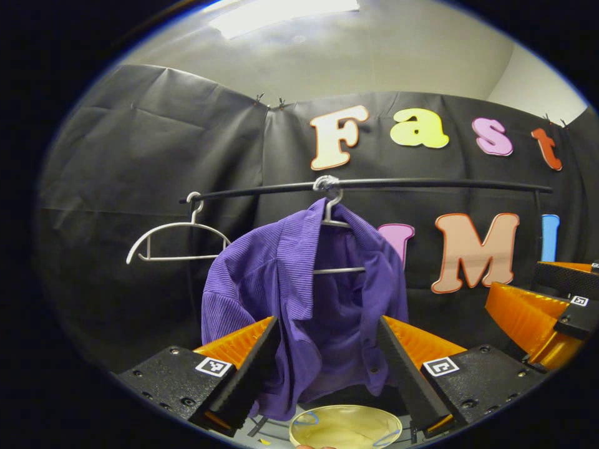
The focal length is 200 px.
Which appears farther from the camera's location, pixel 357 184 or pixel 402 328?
pixel 357 184

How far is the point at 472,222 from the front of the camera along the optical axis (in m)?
0.46

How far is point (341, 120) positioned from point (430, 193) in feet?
1.68

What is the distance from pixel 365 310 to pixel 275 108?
1.19 meters

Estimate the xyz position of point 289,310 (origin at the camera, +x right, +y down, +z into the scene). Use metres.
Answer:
(-0.018, 0.133, 0.249)

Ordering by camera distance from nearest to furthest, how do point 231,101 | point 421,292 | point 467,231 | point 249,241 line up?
point 249,241, point 467,231, point 421,292, point 231,101

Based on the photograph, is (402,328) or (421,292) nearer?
(402,328)

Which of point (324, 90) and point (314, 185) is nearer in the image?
point (314, 185)

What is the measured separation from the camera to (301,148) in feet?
2.75

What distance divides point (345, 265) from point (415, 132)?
651 millimetres

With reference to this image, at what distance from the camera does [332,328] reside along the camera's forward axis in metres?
0.36

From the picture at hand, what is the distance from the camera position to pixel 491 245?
41.5 centimetres

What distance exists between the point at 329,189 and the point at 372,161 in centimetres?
43.6

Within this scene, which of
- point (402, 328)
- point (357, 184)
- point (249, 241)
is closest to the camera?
point (402, 328)

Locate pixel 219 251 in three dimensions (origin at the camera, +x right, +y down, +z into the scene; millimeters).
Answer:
(-307, 114, 709)

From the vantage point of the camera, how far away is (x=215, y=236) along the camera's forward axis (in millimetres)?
699

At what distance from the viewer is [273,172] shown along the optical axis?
2.866 feet

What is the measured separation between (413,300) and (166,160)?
98.4cm

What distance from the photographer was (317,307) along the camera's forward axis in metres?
0.35

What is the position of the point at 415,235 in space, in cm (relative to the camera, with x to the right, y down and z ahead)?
(37.4, 4.0, 56.5)

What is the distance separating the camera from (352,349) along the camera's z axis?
0.35 meters

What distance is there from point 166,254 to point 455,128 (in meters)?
1.13

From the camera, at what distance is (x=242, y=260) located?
0.857 ft
